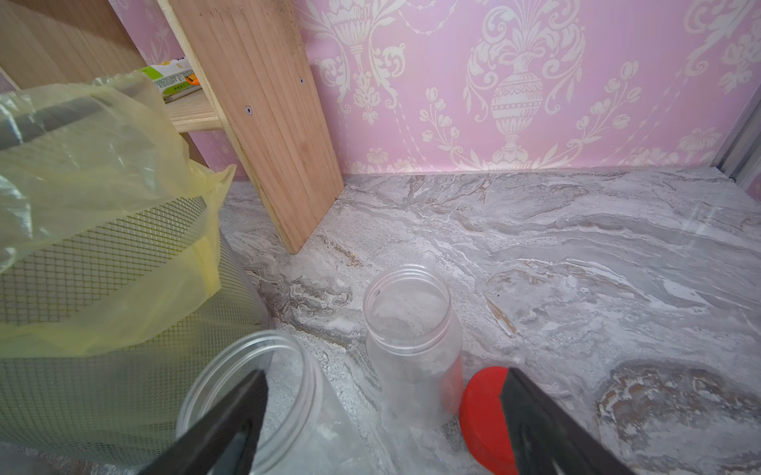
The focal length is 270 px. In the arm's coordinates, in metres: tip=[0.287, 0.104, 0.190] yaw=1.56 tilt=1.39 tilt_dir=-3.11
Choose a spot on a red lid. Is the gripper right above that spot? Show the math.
Red lid: pixel (481, 411)
Where the gripper would land: below the image
Gap right in the image: about 0.053 m
Gap up in the image: about 0.045 m
Image right, in the arm's axes = (cos(yaw), sin(yaw)) = (cos(1.56), sin(1.56)) = (0.011, 1.000)
Image up, in the arm's axes = (-sin(yaw), cos(yaw)) = (-1.000, 0.011)
Move = gap right * image right + gap up * image up = 0.053 * (0.011, 1.000) + 0.045 * (-1.000, 0.011) = (-0.044, 0.053) m
New position = tip + move = (0.287, 0.104) + (-0.044, 0.053) = (0.243, 0.157) m
Length of the move = sqrt((-0.044)^2 + 0.053^2) = 0.069 m
Lined up (within 0.02 m)? 0.069 >= 0.02, so no
